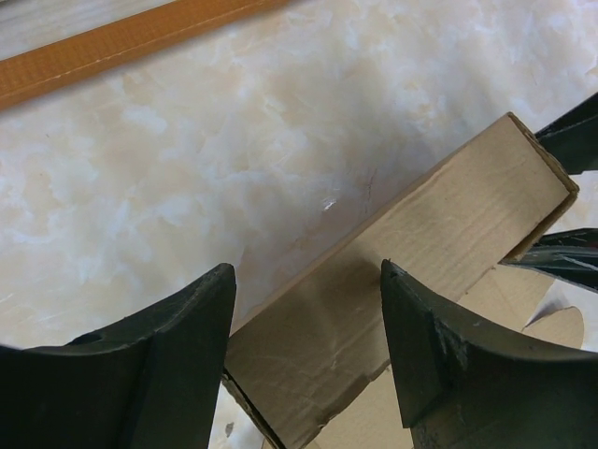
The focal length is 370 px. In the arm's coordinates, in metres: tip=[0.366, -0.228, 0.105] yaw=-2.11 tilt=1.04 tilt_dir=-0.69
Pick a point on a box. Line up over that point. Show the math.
Box: pixel (308, 371)
Where the gripper would land: (306, 272)
Gap right in the image ~ -0.001 m
Gap up in the image ~ -0.038 m
Image right, in the arm's axes = (cos(yaw), sin(yaw)) = (cos(-2.11), sin(-2.11)) = (-0.513, -0.858)
Image up, in the arm's axes = (-sin(yaw), cos(yaw)) = (0.858, -0.513)
Move = gap right * image right + gap up * image up = -0.001 * (-0.513, -0.858) + (-0.038) * (0.858, -0.513) = (-0.032, 0.020) m
New position = tip + move = (0.366, -0.228) + (-0.032, 0.020) = (0.334, -0.208) m
Distance to move = sqrt((-0.032)**2 + 0.020**2) = 0.038 m
Lined up before the move (within 0.02 m)? 0.038 >= 0.02, so no
